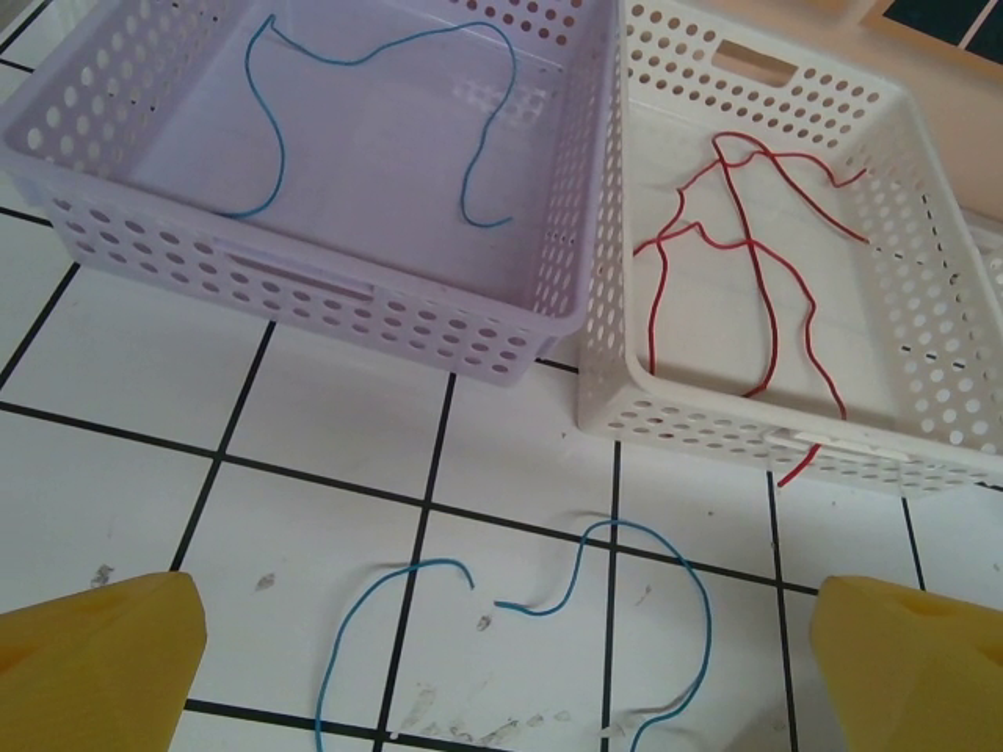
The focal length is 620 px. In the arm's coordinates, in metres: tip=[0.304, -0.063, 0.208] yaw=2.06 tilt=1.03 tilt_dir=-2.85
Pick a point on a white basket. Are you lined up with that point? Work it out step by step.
White basket: at (906, 328)
Spot straight below the gripper: (359, 693)
Error right in the picture ≈ 0.349 m
Error up in the picture ≈ 0.232 m
Picture right, in the arm's axes = (cos(yaw), sin(yaw)) = (cos(2.06), sin(2.06)) = (-0.470, 0.883)
Picture up, in the arm's axes = (-sin(yaw), cos(yaw)) = (-0.883, -0.470)
Move = error right × picture right + error up × picture up = 0.349 × (-0.470, 0.883) + 0.232 × (-0.883, -0.470) = (-0.369, 0.199) m
New position = tip + move = (0.304, -0.063) + (-0.369, 0.199) = (-0.065, 0.136) m
Length of the move = √((-0.369)² + 0.199²) = 0.419 m
Lined up (within 0.02 m)? 0.419 ≥ 0.02, so no
